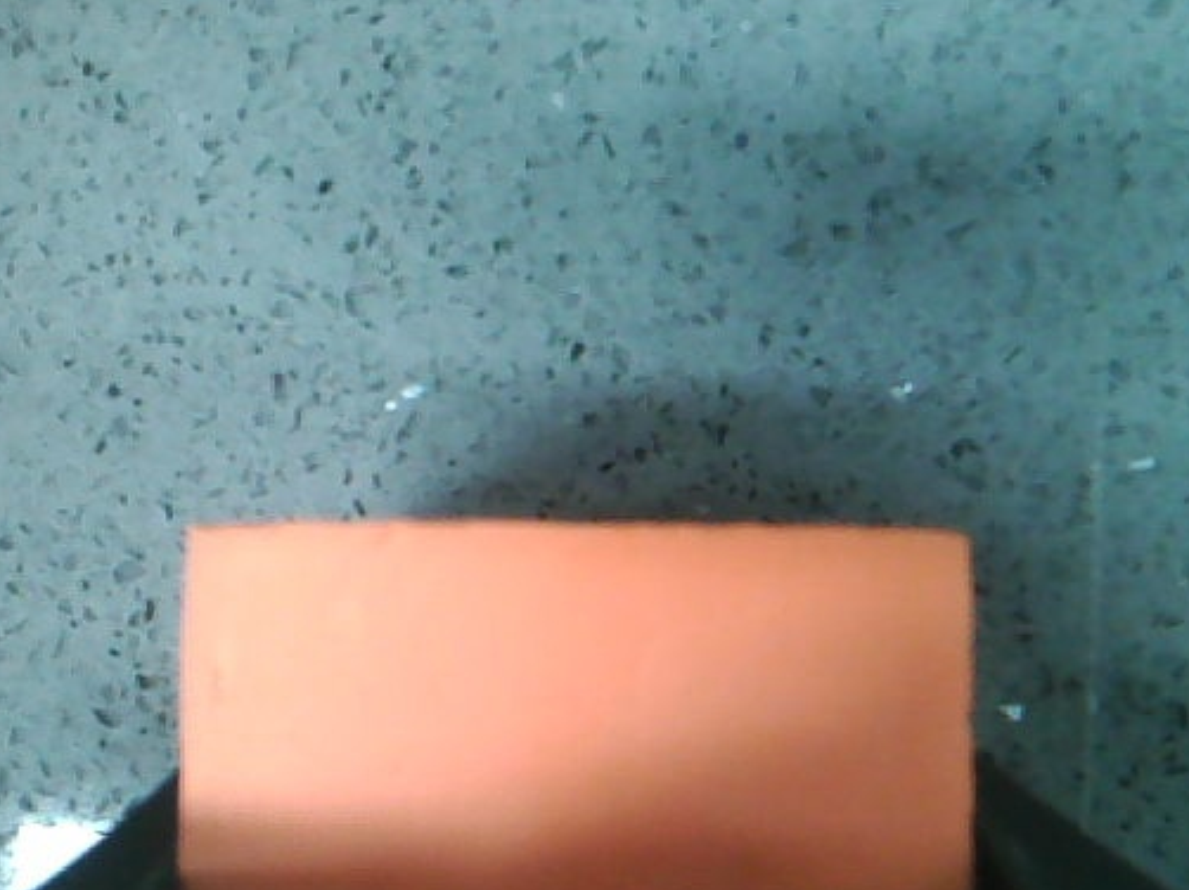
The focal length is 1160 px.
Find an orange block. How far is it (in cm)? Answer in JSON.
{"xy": [538, 789], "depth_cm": 8.0}
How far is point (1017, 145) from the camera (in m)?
0.16
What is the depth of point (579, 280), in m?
0.16
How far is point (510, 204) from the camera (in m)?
0.17
